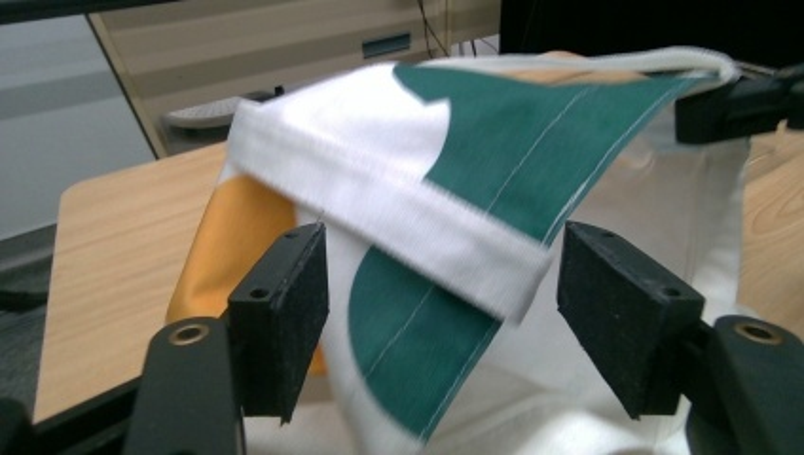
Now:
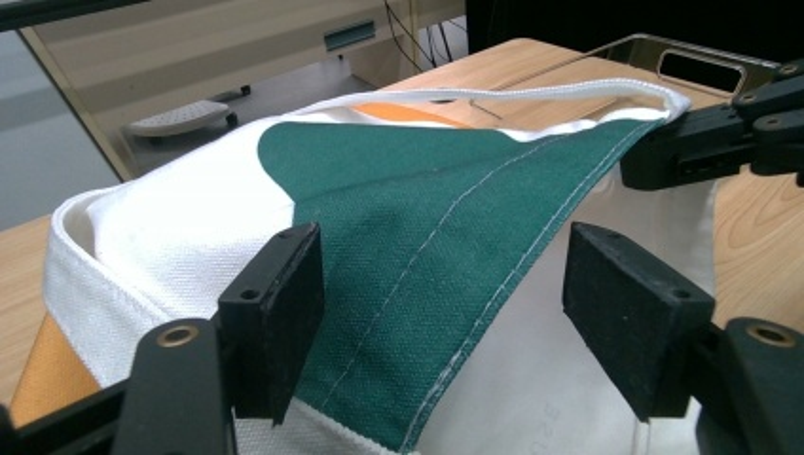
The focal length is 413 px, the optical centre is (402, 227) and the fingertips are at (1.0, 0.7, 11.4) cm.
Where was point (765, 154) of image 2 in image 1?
[798, 112]
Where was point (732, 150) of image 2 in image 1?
[772, 110]
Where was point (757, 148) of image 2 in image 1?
[792, 109]
